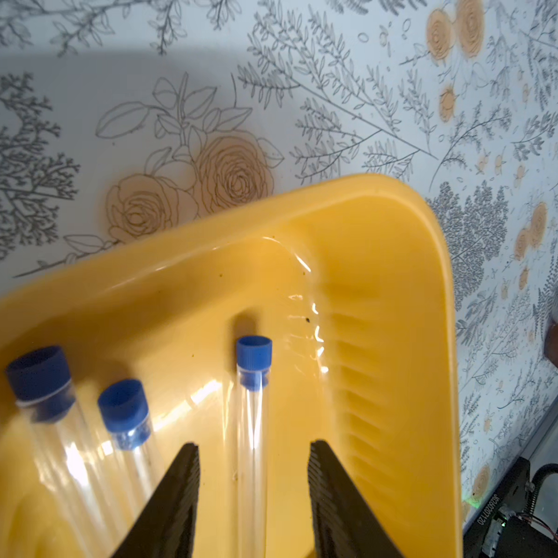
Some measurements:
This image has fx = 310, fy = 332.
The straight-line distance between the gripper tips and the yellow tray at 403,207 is 3.3 inches.
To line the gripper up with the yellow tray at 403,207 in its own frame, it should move 1.8 inches right and 2.5 inches up.
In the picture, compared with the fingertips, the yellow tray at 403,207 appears higher.
